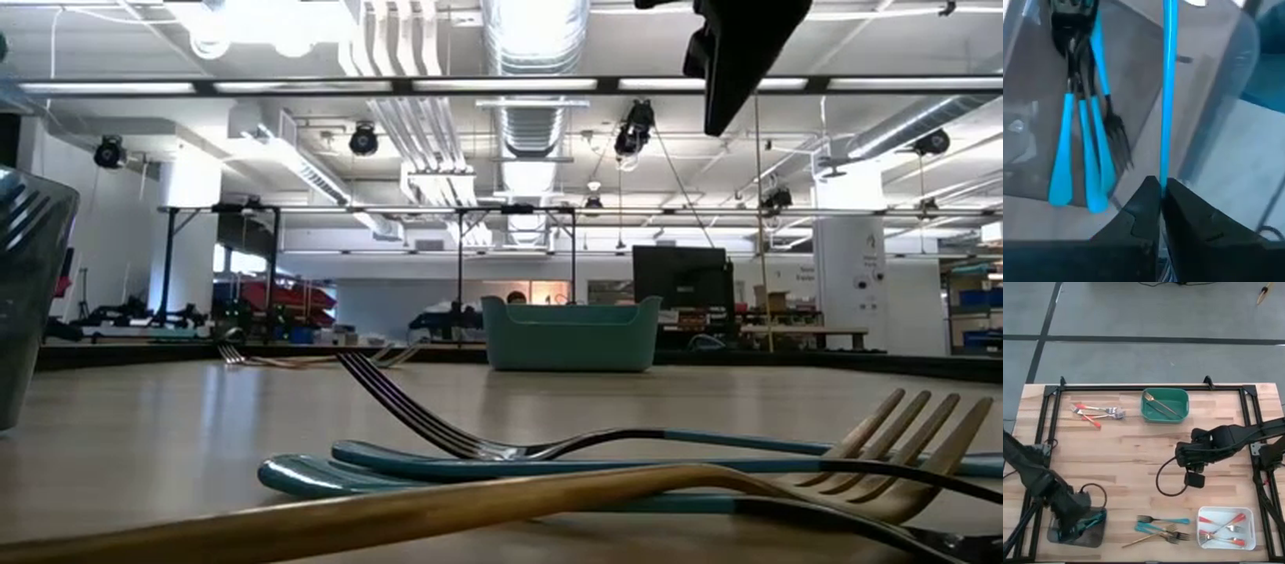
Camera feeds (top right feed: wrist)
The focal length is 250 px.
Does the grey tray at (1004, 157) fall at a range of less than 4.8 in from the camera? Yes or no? No
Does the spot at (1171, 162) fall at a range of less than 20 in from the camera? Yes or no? Yes
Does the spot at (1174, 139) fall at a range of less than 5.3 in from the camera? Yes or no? No
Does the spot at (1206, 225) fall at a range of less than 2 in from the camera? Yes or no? No
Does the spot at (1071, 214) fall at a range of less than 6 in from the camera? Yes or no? No
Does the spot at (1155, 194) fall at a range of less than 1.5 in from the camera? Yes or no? No
